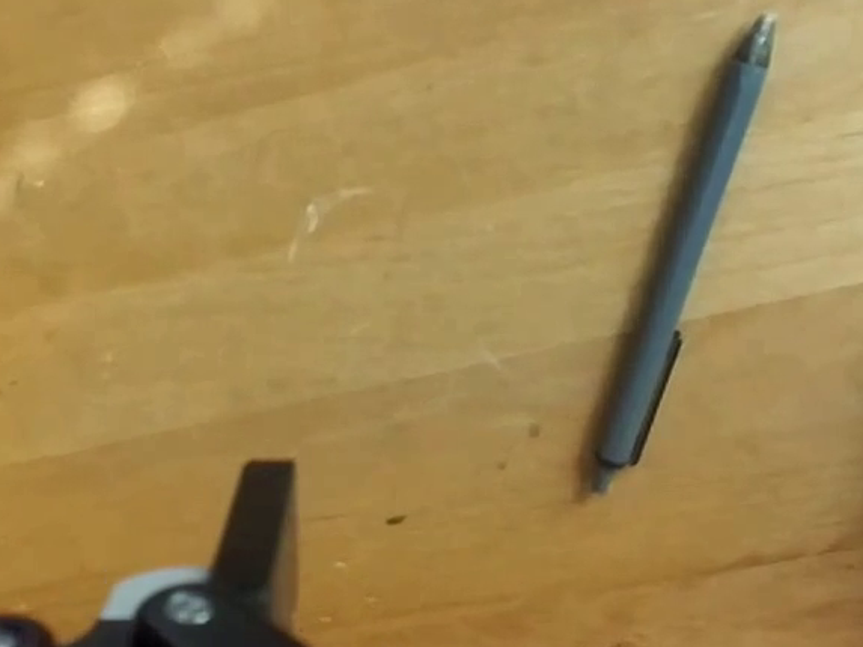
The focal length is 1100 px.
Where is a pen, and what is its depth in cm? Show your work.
Location: (681, 258)
Opposite edges: (601, 493), (764, 14)
Apparent size = sqrt((764 - 601)^2 + (493 - 14)^2) = 506 px
Physical size ≈ 14.4 cm
Depth = focal length * physical size / apparent size = 1100 * 14.4 / 506 = 31.3 cm
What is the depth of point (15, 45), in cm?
31.2
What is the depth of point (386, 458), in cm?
34.9
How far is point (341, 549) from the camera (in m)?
0.364
